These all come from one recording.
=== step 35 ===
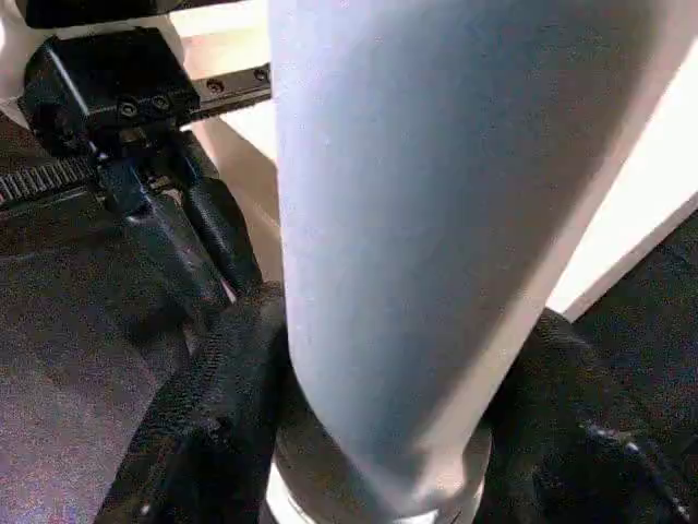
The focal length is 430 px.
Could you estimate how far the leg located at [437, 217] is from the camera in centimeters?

Roughly 4.5cm.

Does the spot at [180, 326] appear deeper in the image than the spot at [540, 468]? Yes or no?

yes

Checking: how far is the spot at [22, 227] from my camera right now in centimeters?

It's roughly 20.7cm from the lens.

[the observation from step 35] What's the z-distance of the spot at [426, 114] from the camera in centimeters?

About 4.0cm from the camera.

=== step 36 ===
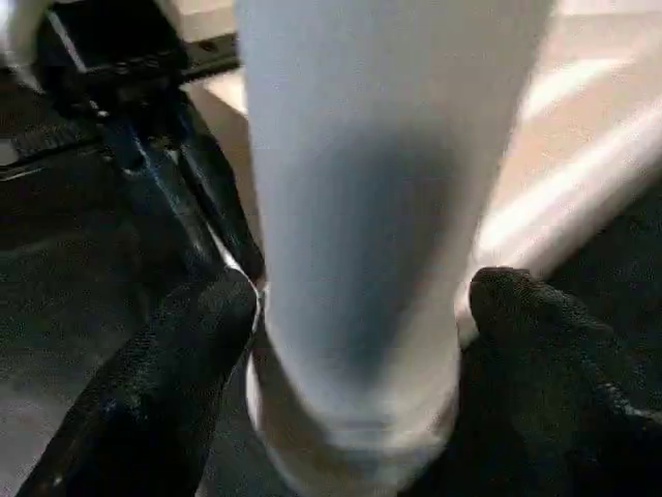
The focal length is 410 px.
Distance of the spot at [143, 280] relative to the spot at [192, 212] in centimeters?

Approximately 6.5cm.

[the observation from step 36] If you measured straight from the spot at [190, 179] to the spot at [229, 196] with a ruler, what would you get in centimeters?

It's about 1.3cm.

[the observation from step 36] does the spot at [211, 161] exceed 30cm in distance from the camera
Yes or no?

no

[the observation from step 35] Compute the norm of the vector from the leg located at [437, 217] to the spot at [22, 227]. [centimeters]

roughly 23.1cm

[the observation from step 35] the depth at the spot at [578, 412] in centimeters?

Around 6.3cm.

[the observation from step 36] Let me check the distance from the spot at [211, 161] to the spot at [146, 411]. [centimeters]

Somewhere around 9.3cm.

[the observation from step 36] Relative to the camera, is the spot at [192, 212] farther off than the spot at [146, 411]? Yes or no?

yes

